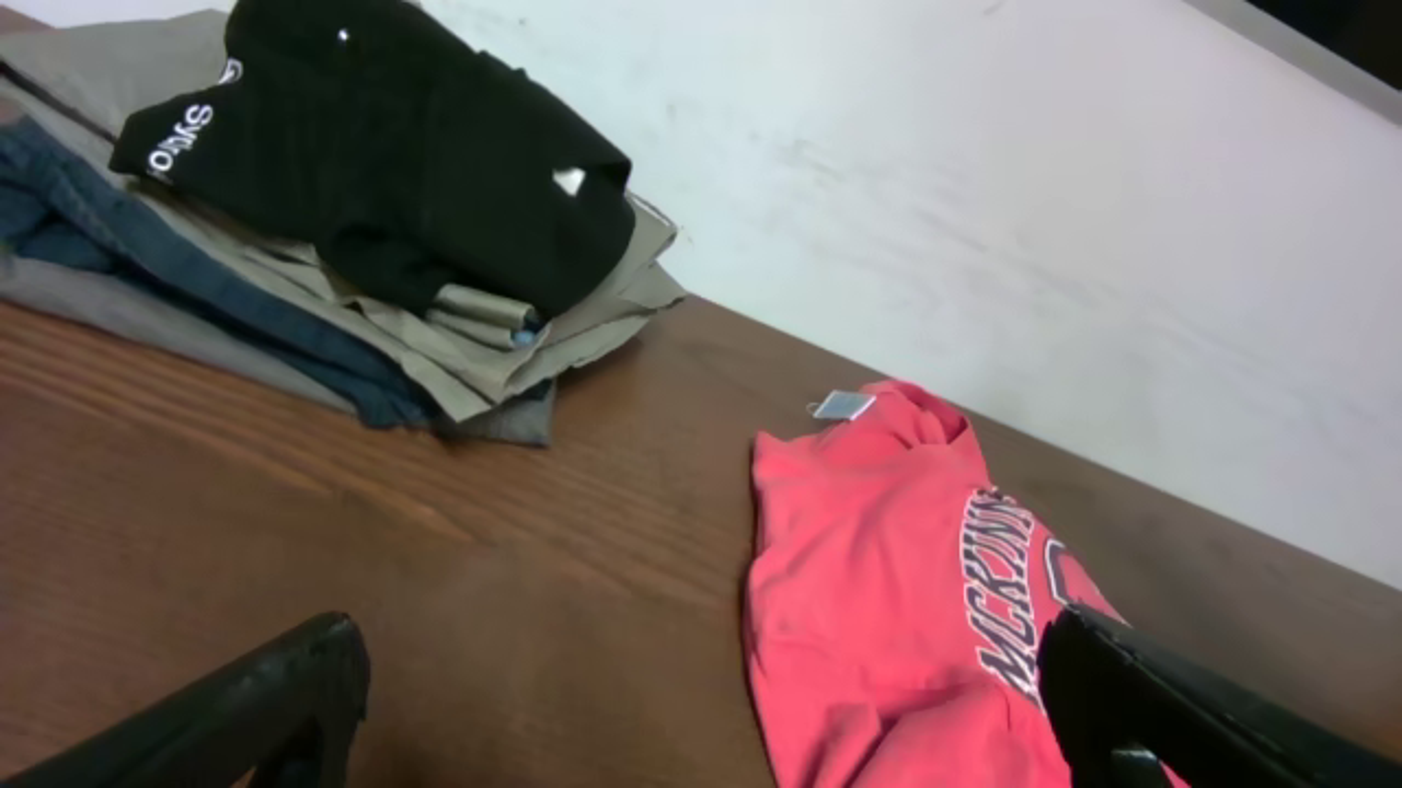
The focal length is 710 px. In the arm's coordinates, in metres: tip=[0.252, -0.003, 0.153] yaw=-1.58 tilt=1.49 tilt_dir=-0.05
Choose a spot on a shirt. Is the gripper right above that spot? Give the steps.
Shirt: at (877, 581)
Going straight down, the gripper lands: below the image
Error right in the image ≈ 0.172 m
Error up in the image ≈ 0.212 m
Image right, in the arm's axes = (cos(yaw), sin(yaw)) = (cos(-1.58), sin(-1.58)) = (-0.009, -1.000)
Image up, in the arm's axes = (-sin(yaw), cos(yaw)) = (1.000, -0.009)
Move = error right · image right + error up · image up = 0.172 · (-0.009, -1.000) + 0.212 · (1.000, -0.009) = (0.210, -0.174) m
Target = tip + move = (0.252, -0.003) + (0.210, -0.174) = (0.462, -0.177) m
Length of the move = √(0.210² + (-0.174)²) = 0.273 m
Lined up (within 0.02 m)? 0.273 ≥ 0.02, so no
